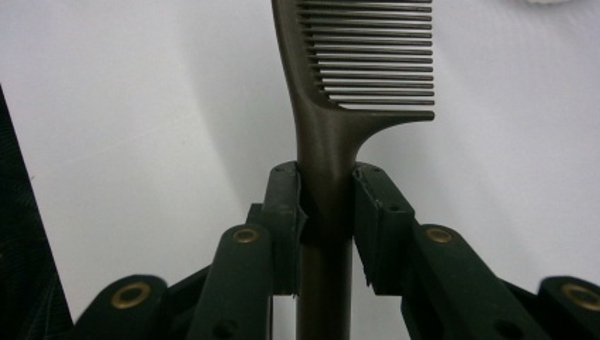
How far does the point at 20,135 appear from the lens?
16.4 centimetres

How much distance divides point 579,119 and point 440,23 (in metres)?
0.096

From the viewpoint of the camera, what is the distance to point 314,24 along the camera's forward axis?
8.3 cm

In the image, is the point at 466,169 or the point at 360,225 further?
the point at 466,169

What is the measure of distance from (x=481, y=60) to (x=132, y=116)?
203mm

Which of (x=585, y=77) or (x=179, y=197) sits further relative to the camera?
(x=585, y=77)

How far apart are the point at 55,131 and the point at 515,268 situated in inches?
9.94

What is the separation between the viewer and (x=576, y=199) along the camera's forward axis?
164 mm

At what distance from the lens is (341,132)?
0.083 metres

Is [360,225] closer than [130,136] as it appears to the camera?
Yes

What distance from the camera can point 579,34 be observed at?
186 millimetres

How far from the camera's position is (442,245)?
2.52 inches

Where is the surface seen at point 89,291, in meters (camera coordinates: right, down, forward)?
(-0.102, 0.059, 0.149)

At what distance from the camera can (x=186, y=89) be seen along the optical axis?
0.172 m

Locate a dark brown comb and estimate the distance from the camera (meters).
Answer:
(354, 78), 0.085 meters

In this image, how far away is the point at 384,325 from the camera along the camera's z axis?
0.148m

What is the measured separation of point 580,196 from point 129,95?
0.828 ft

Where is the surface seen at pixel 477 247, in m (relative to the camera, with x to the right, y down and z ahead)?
(0.092, 0.040, 0.157)
